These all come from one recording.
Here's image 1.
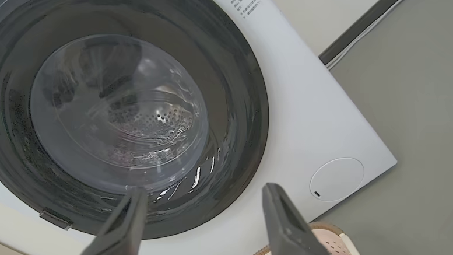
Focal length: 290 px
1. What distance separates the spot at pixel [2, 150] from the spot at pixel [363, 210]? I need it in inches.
28.2
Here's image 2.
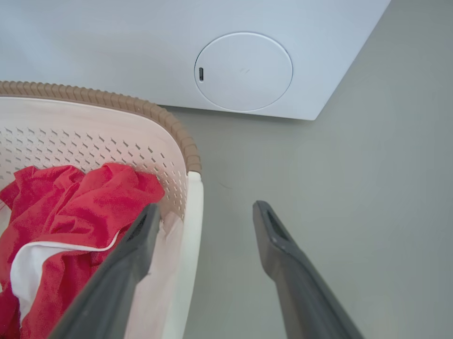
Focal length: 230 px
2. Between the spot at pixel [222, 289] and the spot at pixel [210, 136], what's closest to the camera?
spot at pixel [222, 289]
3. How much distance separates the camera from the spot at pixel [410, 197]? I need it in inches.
12.5
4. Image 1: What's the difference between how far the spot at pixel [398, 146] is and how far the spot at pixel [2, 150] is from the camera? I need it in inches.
7.5
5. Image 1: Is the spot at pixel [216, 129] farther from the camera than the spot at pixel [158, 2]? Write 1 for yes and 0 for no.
1
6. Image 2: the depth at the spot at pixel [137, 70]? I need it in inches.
10.3
